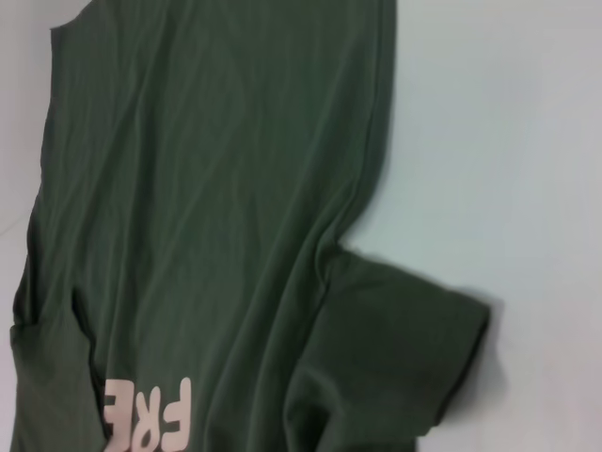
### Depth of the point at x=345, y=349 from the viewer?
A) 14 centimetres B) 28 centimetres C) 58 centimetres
B

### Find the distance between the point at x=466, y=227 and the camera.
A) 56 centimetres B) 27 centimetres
B

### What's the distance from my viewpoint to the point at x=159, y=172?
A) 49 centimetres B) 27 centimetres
A

